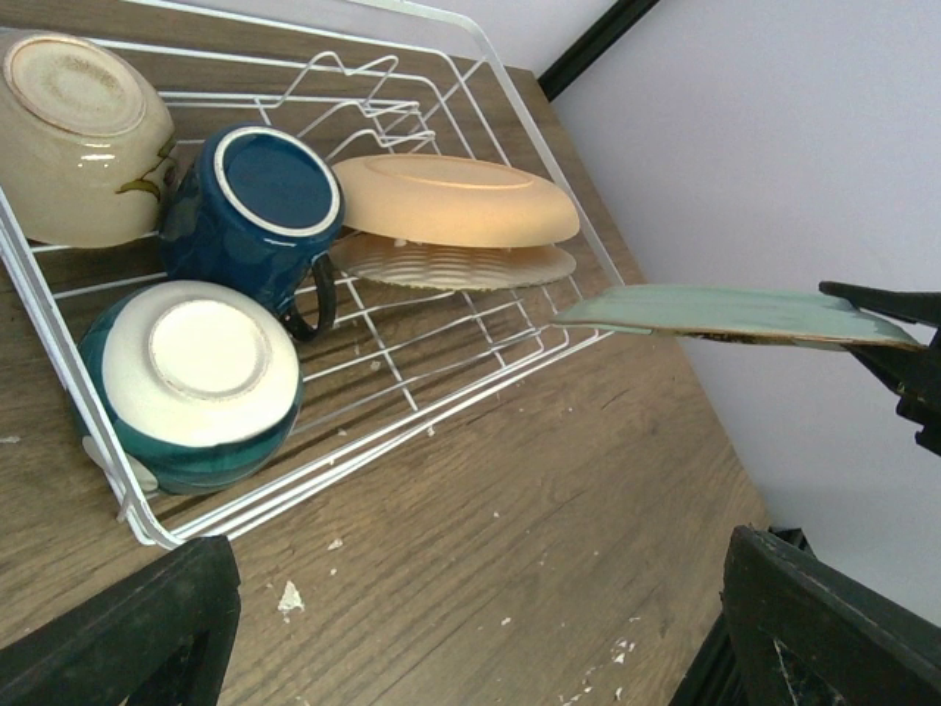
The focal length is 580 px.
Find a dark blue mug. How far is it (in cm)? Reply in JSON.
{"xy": [253, 221], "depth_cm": 29.6}
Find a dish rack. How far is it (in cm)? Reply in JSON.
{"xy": [406, 359], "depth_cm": 46.2}
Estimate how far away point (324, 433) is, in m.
0.390
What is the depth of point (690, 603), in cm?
57.7
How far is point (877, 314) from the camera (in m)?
0.284
